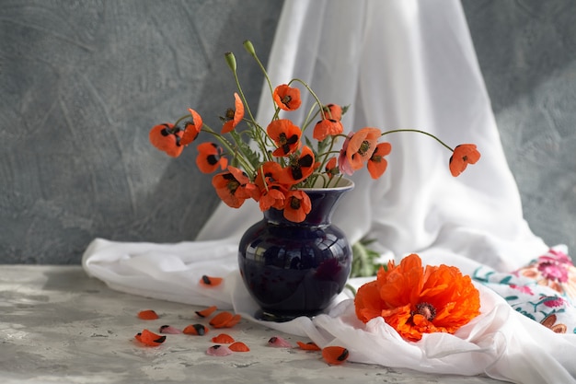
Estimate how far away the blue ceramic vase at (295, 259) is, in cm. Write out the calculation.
Endpoints: (305, 189), (305, 316)
Physical size ≈ 21.9 cm
Size in pixels = 316 - 189 = 127 px
Focal length ≈ 740 px
Distance = focal length × physical size / size in pixels = 740 × 21.9 / 127 = 127.6 cm
